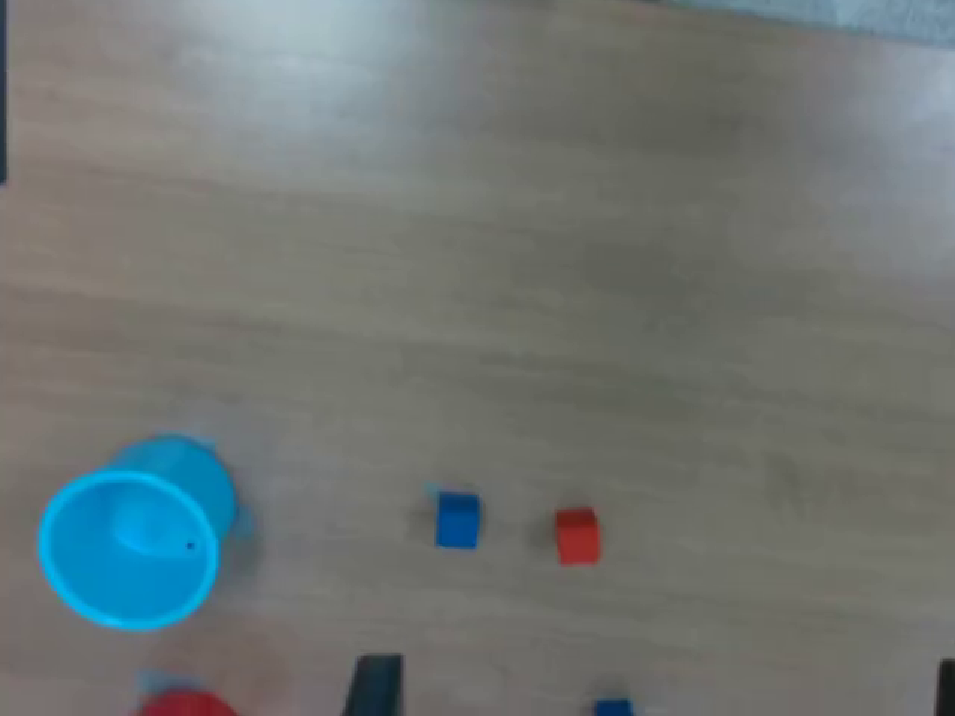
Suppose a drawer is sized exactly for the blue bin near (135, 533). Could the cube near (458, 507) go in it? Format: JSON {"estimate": "yes"}
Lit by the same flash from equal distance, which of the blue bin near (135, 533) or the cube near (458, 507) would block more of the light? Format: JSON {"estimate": "the blue bin"}
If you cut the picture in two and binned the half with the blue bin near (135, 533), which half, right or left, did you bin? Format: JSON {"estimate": "left"}
